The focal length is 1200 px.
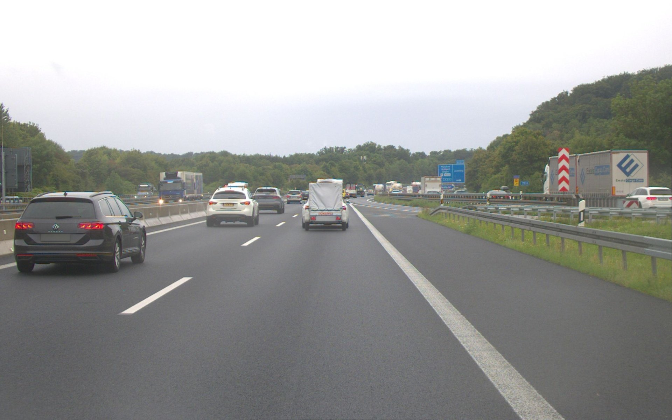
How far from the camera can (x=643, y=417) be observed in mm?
8127

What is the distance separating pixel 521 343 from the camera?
12110 mm

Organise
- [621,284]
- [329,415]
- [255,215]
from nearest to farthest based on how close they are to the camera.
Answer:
1. [329,415]
2. [621,284]
3. [255,215]

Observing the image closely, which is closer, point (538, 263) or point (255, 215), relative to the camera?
point (538, 263)

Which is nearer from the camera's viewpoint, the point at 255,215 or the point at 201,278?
the point at 201,278

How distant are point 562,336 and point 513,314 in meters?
2.31

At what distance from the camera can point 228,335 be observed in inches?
498

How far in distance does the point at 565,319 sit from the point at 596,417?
633 cm

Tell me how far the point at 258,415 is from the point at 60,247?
12560 millimetres

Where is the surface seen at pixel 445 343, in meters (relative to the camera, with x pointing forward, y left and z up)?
(12.12, -1.13, -1.38)

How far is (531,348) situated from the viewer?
11646mm

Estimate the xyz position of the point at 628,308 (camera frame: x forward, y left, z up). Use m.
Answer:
(15.76, -3.87, -1.34)

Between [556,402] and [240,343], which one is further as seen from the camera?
[240,343]

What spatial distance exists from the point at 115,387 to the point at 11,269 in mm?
13906

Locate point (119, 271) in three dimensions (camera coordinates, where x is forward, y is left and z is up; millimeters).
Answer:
(20955, 3748, -1143)

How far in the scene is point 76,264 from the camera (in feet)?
66.1

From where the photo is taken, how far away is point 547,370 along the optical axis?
10.2m

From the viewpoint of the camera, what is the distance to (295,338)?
1225 cm

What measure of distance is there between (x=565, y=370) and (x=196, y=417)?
11.9 feet

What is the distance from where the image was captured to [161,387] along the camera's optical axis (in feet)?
30.5

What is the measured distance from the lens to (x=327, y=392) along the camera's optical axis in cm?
909

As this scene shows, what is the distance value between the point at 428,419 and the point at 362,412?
1.52ft

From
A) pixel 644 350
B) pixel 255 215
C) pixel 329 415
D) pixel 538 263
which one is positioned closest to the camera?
pixel 329 415
